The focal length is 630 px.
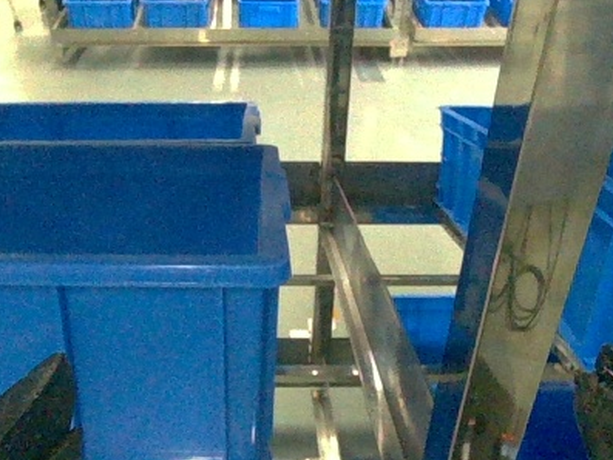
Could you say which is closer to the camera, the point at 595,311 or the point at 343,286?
the point at 595,311

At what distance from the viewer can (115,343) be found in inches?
15.38

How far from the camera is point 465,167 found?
96.4cm

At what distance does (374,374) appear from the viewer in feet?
2.094

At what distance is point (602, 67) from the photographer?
0.230 metres

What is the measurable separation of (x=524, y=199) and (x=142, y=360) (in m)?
0.255

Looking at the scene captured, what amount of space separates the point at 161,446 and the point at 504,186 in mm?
295

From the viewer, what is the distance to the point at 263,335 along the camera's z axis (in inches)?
15.86

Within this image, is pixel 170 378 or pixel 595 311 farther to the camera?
pixel 595 311

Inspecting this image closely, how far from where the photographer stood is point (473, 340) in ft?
1.000

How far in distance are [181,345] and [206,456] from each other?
93 millimetres

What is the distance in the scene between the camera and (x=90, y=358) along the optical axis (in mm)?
396

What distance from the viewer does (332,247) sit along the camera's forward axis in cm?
93.5

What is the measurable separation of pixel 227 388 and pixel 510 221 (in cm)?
22.8

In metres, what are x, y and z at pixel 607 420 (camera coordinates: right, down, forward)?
(0.046, 0.029, 0.098)

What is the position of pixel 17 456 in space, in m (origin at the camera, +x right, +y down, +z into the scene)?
(-0.037, 0.029, 0.079)

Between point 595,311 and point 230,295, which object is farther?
point 595,311

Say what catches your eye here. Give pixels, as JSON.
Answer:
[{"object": "shelf post", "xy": [544, 223]}]
